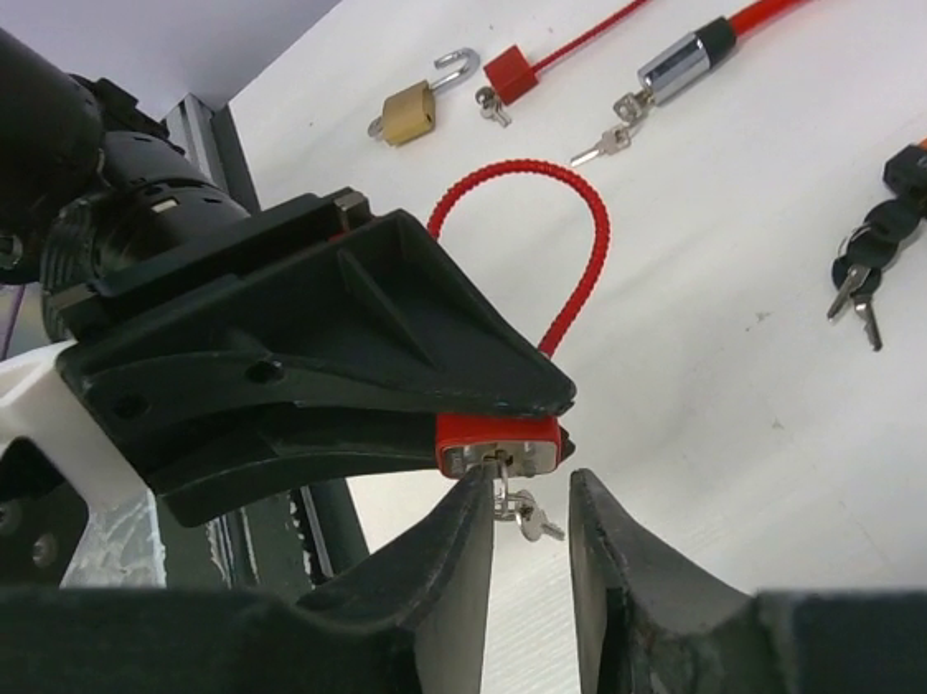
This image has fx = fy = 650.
**Question:** The brass padlock seen at 408,114 — how wide is it in reality? Measure in cm. Roughly is fine.
**Answer:** 5

